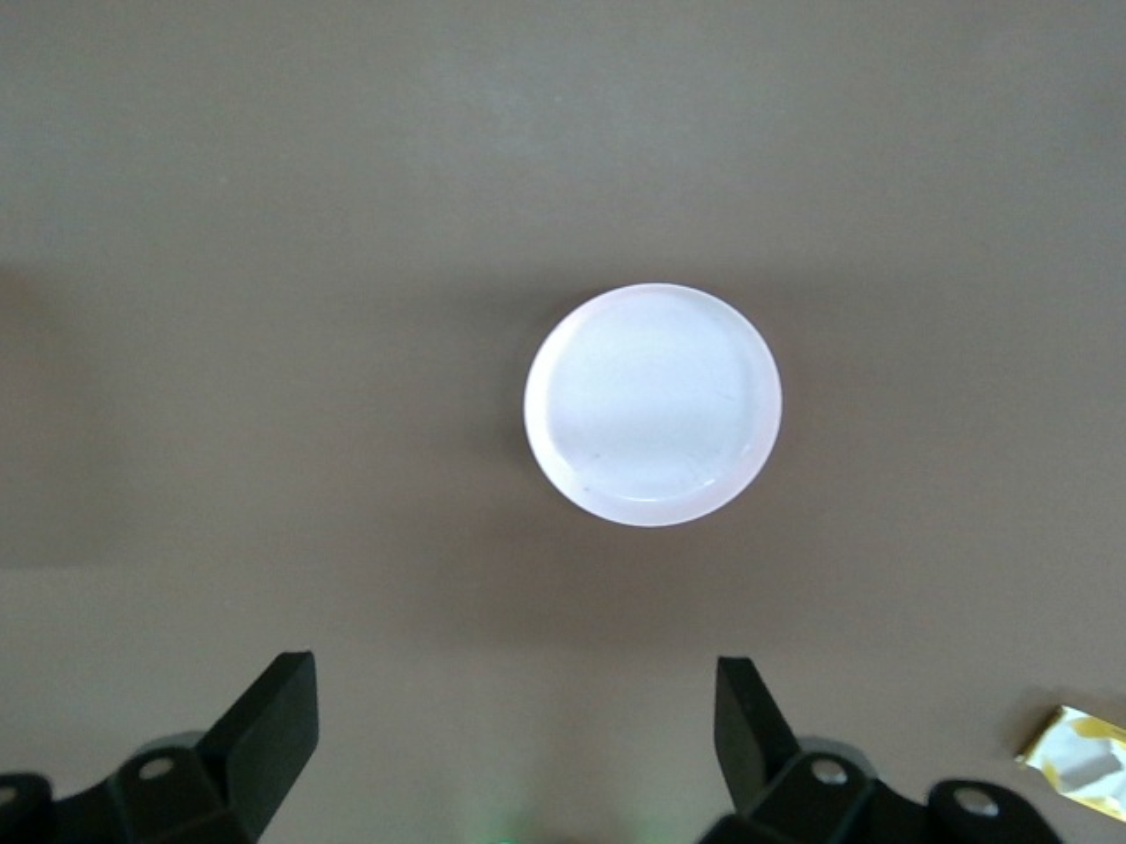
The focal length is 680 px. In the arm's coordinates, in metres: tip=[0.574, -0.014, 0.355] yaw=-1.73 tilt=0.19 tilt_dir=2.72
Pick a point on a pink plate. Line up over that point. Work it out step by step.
Pink plate: at (655, 407)
Where the gripper would land: (571, 364)
Gap right in the image ≈ 0.062 m
Gap up in the image ≈ -0.033 m
Image right, in the arm's axes = (cos(yaw), sin(yaw)) = (cos(-1.73), sin(-1.73)) = (-0.159, -0.987)
Image up, in the arm's axes = (-sin(yaw), cos(yaw)) = (0.987, -0.159)
Move = gap right × image right + gap up × image up = 0.062 × (-0.159, -0.987) + (-0.033) × (0.987, -0.159) = (-0.042, -0.056) m
Target = tip + move = (0.574, -0.014) + (-0.042, -0.056) = (0.532, -0.070) m
Length of the move = √((-0.042)² + (-0.056)²) = 0.070 m
Already lined up (within 0.02 m)? 0.070 ≥ 0.02, so no
